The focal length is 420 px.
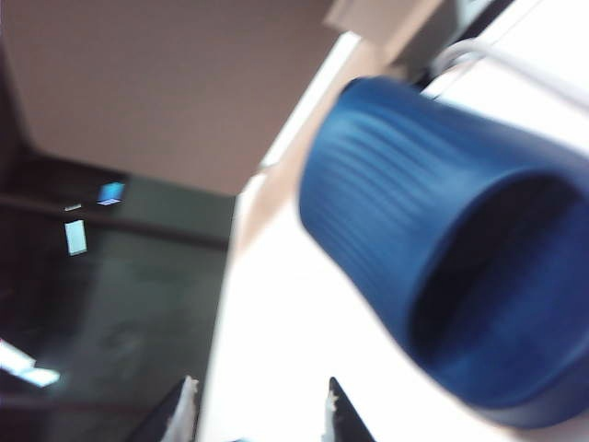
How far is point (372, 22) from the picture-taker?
13.62 inches

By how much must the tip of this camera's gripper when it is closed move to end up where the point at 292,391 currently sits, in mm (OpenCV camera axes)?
(2, 114, 274)

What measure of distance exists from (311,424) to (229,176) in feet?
1.418

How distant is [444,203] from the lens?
15.4 cm

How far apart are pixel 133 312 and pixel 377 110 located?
2832mm

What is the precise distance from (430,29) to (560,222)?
0.669ft

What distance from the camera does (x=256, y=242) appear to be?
2.011 ft

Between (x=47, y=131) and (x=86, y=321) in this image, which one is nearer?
(x=47, y=131)

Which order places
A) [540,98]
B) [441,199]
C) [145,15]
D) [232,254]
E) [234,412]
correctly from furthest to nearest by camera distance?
[232,254]
[234,412]
[145,15]
[540,98]
[441,199]

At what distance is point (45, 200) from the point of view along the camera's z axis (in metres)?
2.815

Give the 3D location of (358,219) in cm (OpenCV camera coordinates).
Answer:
(2.6, 0.0, 18.8)

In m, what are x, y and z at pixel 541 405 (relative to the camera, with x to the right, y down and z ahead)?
(0.075, 0.058, 0.130)

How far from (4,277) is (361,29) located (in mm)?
2908

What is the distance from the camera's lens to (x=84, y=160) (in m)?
0.634

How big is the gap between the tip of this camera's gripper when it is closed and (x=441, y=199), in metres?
0.097

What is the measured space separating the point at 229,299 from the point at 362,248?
1.688ft

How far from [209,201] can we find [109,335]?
1171 millimetres

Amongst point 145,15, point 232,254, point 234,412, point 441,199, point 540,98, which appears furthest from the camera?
point 232,254

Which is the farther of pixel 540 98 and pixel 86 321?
pixel 86 321

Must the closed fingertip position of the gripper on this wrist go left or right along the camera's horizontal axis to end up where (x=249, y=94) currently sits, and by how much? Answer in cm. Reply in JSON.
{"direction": "left", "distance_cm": 5.1}

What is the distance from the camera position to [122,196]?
9.853ft

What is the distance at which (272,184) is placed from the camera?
0.613 meters

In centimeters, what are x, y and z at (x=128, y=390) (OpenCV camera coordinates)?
(-103.3, 103.2, 253.6)

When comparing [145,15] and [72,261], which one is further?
[72,261]

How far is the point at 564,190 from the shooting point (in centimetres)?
14.0

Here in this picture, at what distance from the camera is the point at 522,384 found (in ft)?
0.442

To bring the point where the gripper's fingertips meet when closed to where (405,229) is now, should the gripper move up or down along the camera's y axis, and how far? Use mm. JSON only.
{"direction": "up", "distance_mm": 33}
